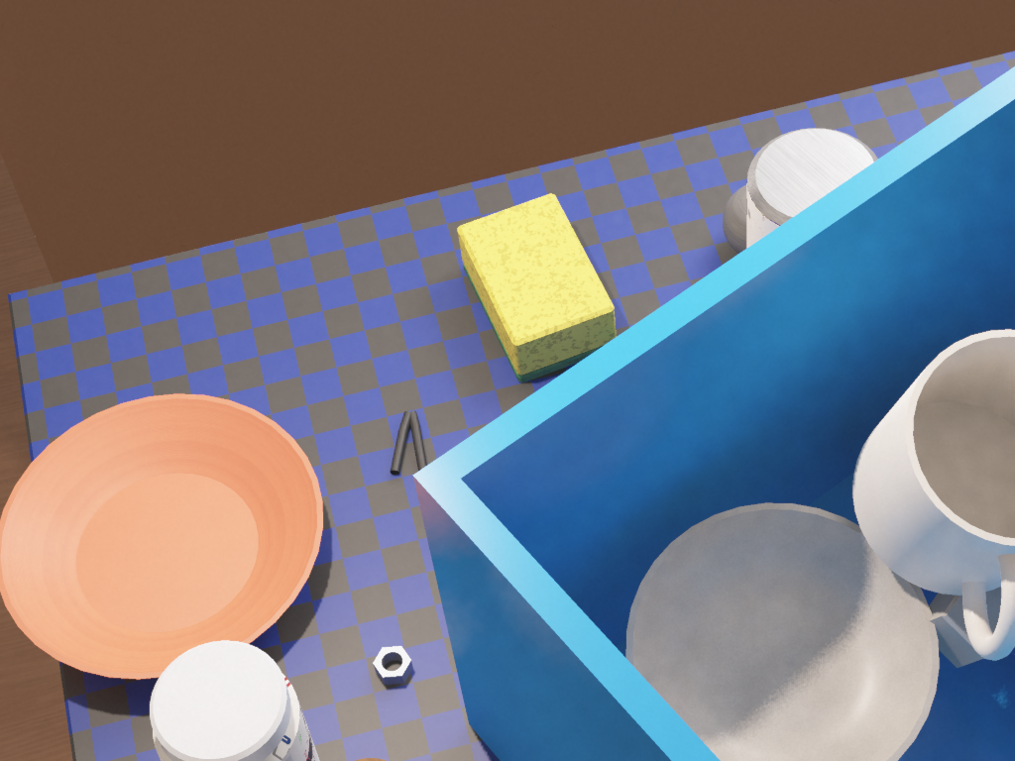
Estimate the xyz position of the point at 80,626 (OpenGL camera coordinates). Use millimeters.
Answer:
(-210, -121, -1123)

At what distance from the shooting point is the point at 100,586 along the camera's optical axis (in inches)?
45.00

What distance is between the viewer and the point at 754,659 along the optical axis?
1010 millimetres

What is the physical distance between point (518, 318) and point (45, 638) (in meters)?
0.287

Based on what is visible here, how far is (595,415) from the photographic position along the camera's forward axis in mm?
939

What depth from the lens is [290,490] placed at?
1151 mm

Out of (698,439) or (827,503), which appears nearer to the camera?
(698,439)

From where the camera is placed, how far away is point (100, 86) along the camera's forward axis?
1437 millimetres

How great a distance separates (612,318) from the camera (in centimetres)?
118.1

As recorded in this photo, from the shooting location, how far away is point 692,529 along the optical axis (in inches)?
39.70

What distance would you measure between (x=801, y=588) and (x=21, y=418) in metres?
1.500

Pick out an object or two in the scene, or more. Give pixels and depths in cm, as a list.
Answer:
- mug [961, 478]: 99.9 cm
- nut [391, 656]: 110.5 cm

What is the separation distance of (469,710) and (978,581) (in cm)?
25.2

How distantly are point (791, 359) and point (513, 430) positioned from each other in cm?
16.5

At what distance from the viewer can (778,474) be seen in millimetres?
1089

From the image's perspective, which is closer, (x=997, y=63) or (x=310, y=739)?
(x=310, y=739)

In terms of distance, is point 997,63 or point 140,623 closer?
point 140,623

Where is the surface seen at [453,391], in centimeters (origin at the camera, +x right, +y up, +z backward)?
(-2.8, -0.6, -119.7)
